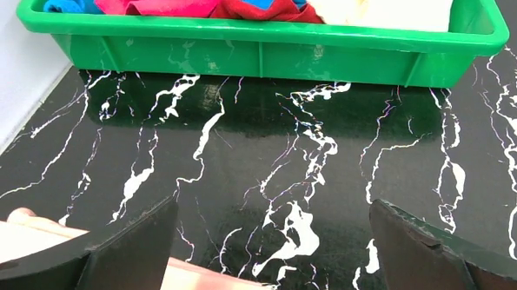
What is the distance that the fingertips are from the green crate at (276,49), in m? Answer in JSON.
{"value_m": 0.164}
